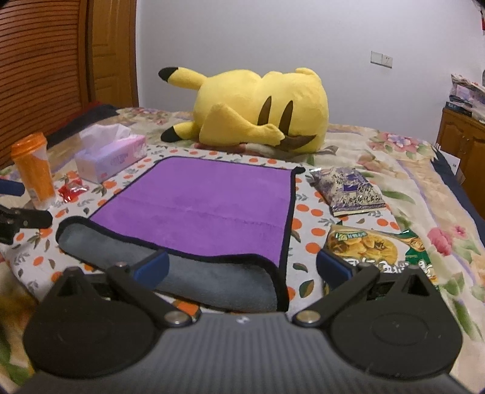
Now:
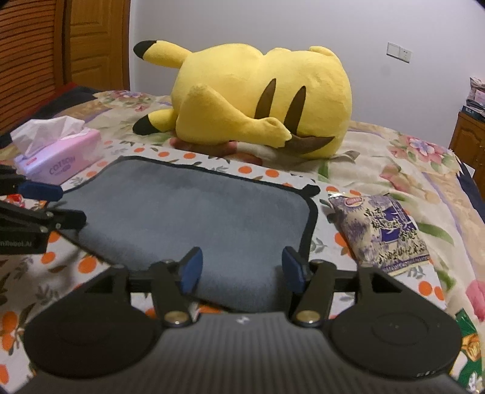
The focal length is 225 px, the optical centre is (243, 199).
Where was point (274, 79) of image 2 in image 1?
[270, 96]
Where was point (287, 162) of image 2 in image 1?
[283, 157]
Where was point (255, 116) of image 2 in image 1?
[258, 123]
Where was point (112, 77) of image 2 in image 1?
[121, 95]
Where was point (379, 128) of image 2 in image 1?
[359, 128]
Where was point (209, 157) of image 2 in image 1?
[227, 153]
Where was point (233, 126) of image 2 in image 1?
[243, 131]
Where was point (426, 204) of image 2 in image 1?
[391, 179]
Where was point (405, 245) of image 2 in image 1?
[363, 195]
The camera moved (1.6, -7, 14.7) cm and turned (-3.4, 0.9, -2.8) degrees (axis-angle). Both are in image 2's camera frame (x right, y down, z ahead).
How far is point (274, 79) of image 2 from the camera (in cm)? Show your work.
In image 1: (270, 96)
Lens distortion: too large to triangulate
Estimated depth ≈ 36.7 cm
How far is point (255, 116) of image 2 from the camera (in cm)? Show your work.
In image 1: (258, 123)
Lens distortion: small
With the camera's turn undone = (258, 123) rotated by (3.4, -0.9, 2.8) degrees = (259, 109)
Disparity in y = 109 − 116 = -7 px, too small to triangulate
Estimated depth ≈ 39.7 cm
